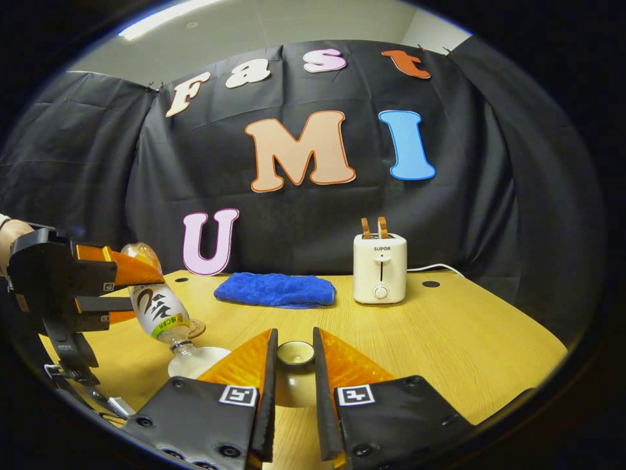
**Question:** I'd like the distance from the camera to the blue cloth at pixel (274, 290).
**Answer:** 0.542 m

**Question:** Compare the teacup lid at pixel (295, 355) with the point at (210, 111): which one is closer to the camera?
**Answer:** The teacup lid at pixel (295, 355)

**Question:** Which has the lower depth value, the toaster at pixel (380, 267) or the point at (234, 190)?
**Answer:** The toaster at pixel (380, 267)

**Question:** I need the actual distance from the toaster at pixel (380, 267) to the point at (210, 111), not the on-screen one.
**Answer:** 1.057 m

